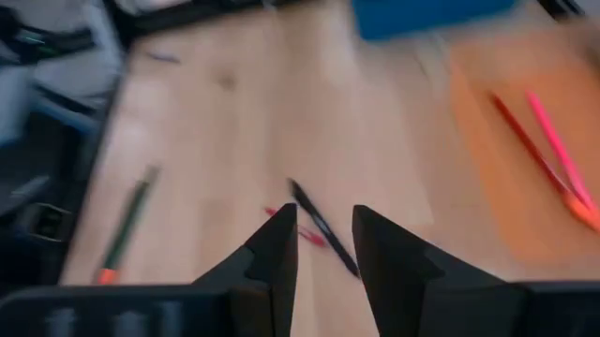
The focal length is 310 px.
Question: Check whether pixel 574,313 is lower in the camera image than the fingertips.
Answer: Yep.

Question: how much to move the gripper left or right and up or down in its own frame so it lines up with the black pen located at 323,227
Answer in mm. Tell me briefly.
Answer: You'd move 16 millimeters right and 132 millimeters down.

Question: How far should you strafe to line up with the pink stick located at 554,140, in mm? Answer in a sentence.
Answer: The lateral shift required before the jaws line up with the pink stick located at 554,140 is 277 millimeters right.

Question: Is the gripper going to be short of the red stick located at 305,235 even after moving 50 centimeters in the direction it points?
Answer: nope

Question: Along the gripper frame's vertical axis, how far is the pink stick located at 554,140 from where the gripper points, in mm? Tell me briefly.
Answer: It's 37 millimeters down.

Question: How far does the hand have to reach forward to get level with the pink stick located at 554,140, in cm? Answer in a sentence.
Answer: To be level with the pink stick located at 554,140, the gripper must still advance 23.4 centimeters.

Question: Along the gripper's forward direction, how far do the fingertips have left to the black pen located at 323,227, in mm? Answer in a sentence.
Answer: Along the gripper's pointing direction, the black pen located at 323,227 lies ahead of the fingertips by 205 millimeters.

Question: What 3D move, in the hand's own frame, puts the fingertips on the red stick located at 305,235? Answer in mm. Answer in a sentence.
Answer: Move the gripper 5 millimeters left, 143 millimeters down and 206 millimeters forward.

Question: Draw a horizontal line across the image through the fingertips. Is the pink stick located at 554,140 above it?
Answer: Yep.

